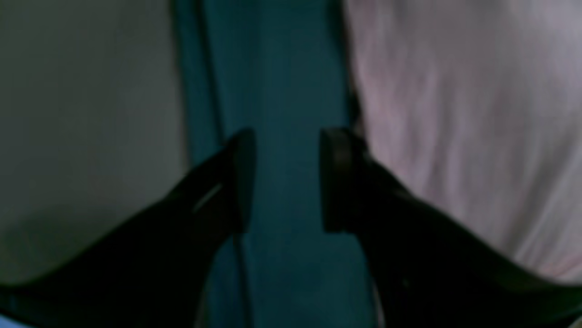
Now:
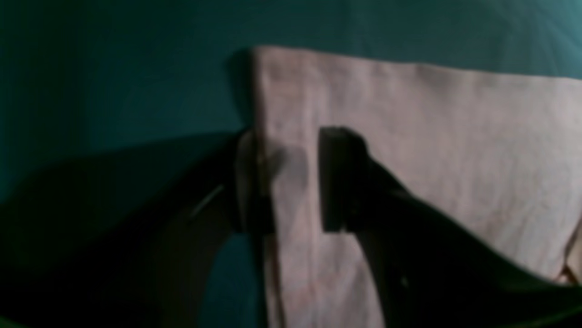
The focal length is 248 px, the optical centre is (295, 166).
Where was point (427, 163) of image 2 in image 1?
[484, 68]
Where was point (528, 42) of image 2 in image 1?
out of view
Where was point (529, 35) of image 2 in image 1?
out of view
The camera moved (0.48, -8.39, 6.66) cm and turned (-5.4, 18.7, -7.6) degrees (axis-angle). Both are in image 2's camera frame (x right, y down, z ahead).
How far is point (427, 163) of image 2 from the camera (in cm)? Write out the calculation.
Match in image 1: (484, 68)
Lens distortion: small
Corrected for the turn = (484, 68) rotated by (5.4, -18.7, 7.6) degrees = (393, 77)
Shift in y = 77 - 163 = -86 px
Pixels from centre = 77 - 166 = -89 px
Depth = (focal length * move down - pixels from centre * move ahead) / shift = (248 * (-8.39) - (-89) * 6.66) / (-86) = (-2080.72 - (-592.74)) / (-86) = -1487.98 / (-86) = 17.3 cm
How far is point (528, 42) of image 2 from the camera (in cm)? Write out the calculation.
Match in image 1: out of view, so can't triangulate
Estimated depth ≈ 18.5 cm
